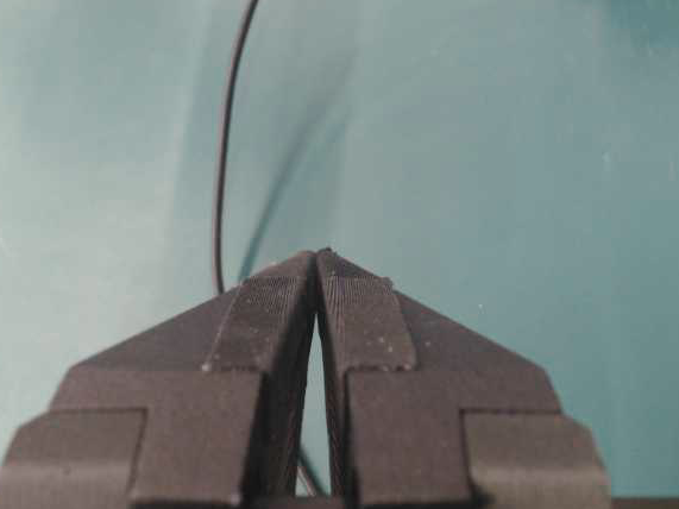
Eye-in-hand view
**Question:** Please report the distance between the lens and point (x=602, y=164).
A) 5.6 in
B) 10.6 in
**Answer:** B

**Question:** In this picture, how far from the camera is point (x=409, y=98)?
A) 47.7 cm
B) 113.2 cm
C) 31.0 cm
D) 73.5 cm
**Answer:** C

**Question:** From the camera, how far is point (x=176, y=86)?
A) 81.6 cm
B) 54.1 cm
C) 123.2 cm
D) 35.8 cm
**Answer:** D

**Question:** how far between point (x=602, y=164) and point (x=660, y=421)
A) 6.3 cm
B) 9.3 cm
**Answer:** B

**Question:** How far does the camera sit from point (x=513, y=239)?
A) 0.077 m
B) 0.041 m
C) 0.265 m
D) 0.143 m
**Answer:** C

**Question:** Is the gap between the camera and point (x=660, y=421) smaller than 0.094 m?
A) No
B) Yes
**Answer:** A

